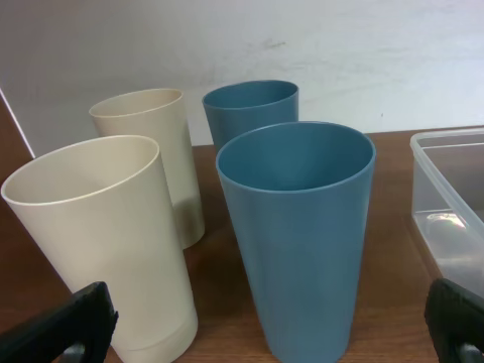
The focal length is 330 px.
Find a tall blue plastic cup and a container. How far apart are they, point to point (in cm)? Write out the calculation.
Tall blue plastic cup: pixel (248, 111), depth ≈ 28.2 cm
Container: pixel (479, 165), depth ≈ 35.4 cm
Offset across the image ≈ 25.0 cm
Depth offset = 35.4 - 28.2 = 7.2 cm
Distance = √(offset across the image² + depth offset²) = √(25.0² + 7.2²) = 26.0 cm
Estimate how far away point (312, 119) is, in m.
0.613
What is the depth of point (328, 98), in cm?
59.0
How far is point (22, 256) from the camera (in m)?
0.400
